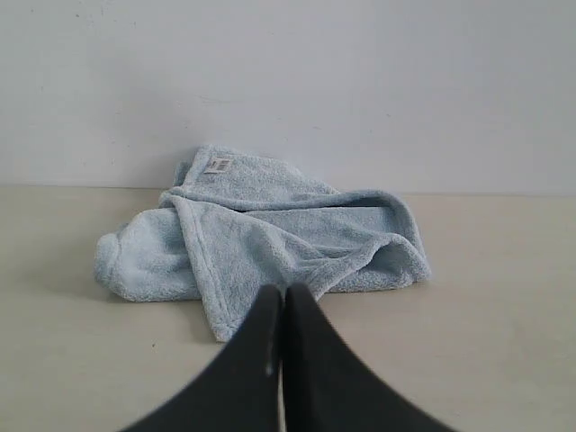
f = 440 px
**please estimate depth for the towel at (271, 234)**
~51.1 centimetres

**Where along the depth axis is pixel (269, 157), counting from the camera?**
~68.7 centimetres

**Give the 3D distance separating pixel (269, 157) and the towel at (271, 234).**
~20.6 centimetres

